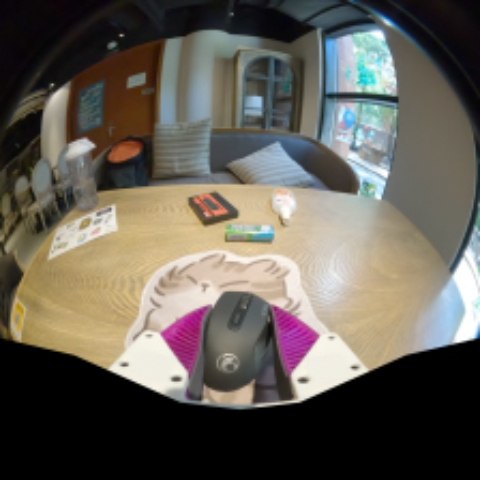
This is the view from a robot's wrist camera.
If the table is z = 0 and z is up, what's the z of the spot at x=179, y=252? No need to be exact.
around 0 inches
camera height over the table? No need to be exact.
around 8 inches
